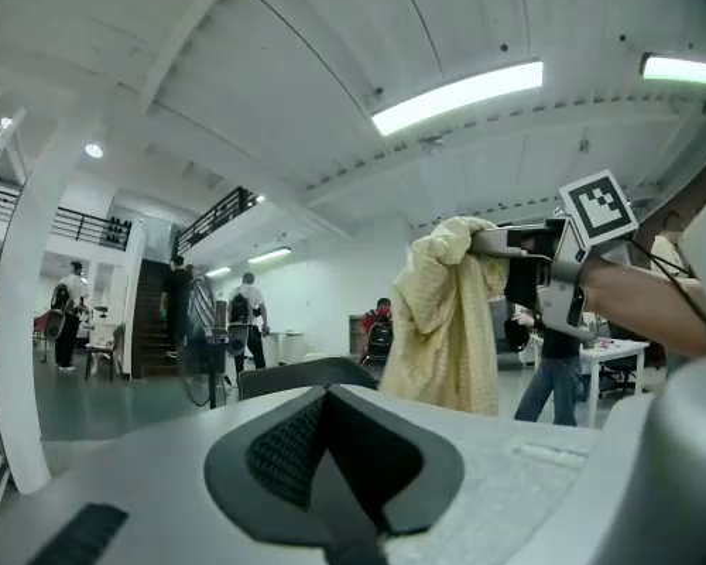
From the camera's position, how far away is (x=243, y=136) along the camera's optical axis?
5.353 ft

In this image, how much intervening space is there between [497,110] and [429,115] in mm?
963

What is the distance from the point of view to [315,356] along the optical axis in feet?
10.406

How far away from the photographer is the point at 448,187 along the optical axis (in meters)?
2.674

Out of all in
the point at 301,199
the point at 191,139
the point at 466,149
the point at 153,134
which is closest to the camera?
the point at 153,134

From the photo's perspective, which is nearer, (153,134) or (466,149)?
(153,134)

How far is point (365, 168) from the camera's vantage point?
2212 millimetres

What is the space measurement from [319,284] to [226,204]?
10.000ft

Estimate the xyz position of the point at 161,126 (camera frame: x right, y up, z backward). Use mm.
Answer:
(-1566, 1323, -1106)

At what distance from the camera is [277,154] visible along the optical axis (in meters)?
1.955

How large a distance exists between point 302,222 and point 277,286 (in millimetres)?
1626

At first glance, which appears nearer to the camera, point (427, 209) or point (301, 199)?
point (301, 199)

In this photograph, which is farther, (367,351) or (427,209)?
(427,209)

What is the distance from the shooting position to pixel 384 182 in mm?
2590

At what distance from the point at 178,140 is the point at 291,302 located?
3.305m

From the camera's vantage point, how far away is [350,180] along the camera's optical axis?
2.295m

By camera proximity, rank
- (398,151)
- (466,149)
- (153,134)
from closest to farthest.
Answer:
(153,134) → (466,149) → (398,151)

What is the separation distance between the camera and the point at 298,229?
3.742 meters

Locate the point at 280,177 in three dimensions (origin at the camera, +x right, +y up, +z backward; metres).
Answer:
(-0.853, 1.271, -2.292)

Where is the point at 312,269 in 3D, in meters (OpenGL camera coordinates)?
(-0.767, 0.256, -4.003)

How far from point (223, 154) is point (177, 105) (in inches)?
25.33

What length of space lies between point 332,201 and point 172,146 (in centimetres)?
209.4

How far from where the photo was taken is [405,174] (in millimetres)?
2432
